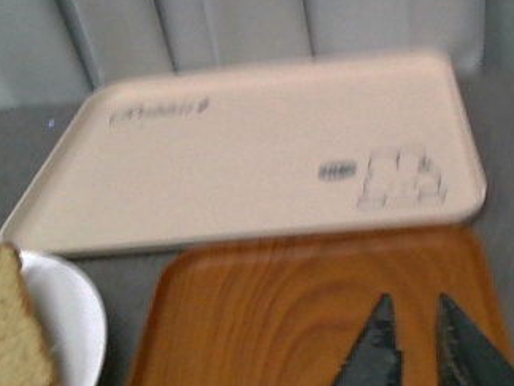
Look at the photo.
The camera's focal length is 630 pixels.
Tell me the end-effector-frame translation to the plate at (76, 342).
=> 16.7 centimeters to the left; 20.4 centimeters down; 19.1 centimeters forward
